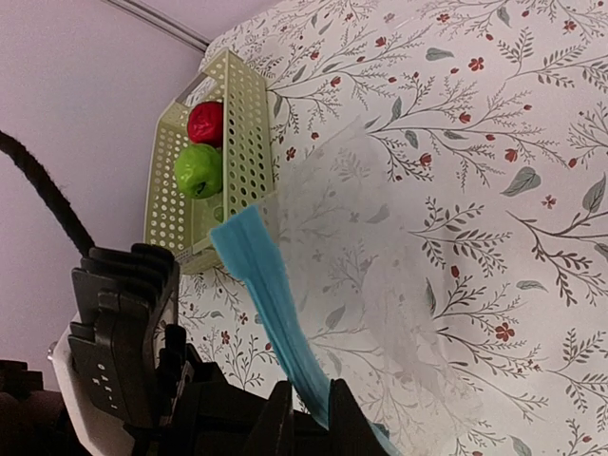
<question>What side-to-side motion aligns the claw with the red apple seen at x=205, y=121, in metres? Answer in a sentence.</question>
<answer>The lateral move that lines the hand up with the red apple seen at x=205, y=121 is 0.144 metres left.</answer>
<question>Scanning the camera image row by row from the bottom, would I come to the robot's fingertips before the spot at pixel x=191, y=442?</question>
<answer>No.</answer>
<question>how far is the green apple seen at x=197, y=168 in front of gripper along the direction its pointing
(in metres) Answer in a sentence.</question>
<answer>Depth-wise, along the approach, the green apple seen at x=197, y=168 lies in front of the fingers by 0.344 metres.</answer>
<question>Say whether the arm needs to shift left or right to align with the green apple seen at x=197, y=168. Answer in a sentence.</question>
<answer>Relative to the end effector, the green apple seen at x=197, y=168 falls on the left.</answer>
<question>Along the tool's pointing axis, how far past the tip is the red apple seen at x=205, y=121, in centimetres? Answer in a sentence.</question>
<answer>Ignoring sideways offset, the red apple seen at x=205, y=121 is ahead of the fingertips along the gripper's pointing direction by 40.0 centimetres.</answer>
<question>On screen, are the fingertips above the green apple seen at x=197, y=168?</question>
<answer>No.</answer>
